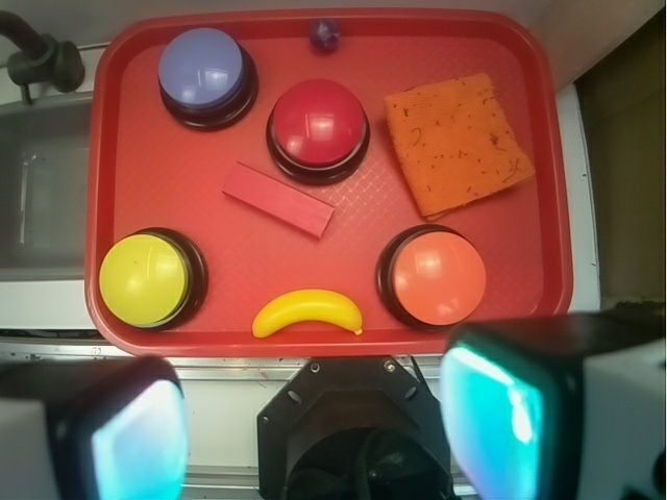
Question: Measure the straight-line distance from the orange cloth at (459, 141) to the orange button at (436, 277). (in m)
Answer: 0.119 meters

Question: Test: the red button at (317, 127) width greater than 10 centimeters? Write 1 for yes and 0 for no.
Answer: 0

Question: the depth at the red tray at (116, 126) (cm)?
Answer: 30.3 centimeters

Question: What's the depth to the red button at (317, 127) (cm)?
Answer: 27.0 centimeters

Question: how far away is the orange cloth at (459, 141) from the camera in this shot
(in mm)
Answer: 286 millimeters

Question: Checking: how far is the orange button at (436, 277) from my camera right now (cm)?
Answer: 26.4 centimeters

